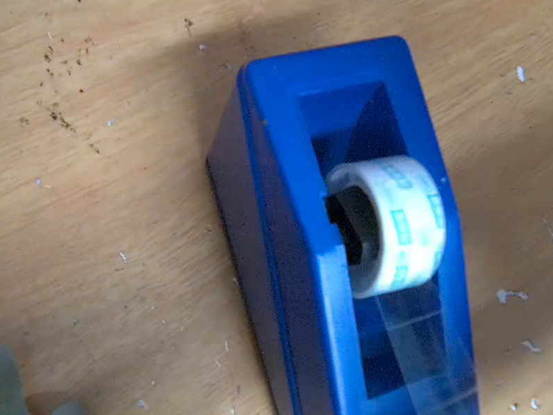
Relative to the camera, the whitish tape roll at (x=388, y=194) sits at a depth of 13 cm.
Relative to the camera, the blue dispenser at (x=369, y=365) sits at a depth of 14 cm.
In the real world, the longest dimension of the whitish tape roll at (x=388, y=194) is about 3 cm.
